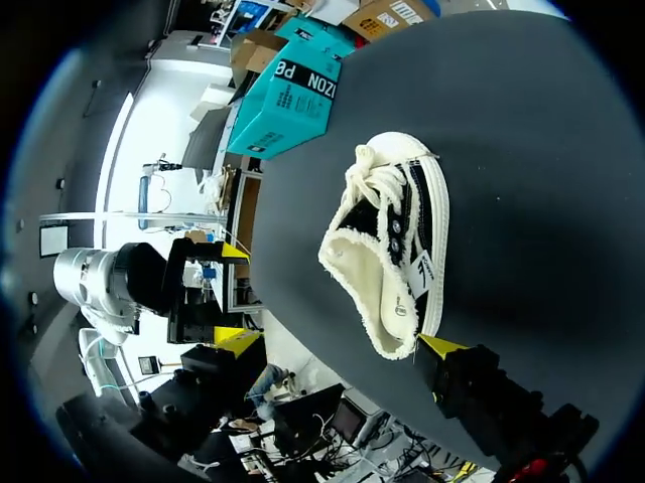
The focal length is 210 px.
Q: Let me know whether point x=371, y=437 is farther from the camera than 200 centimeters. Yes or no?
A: no
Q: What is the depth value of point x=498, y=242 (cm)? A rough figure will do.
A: Close to 17 centimeters.
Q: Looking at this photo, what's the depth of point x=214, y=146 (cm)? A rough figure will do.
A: I'd estimate 212 centimeters.
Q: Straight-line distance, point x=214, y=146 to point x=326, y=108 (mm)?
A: Around 2578 millimeters.
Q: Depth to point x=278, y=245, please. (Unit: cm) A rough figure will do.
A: 52 centimeters, roughly.
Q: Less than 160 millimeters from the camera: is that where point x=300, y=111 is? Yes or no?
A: no
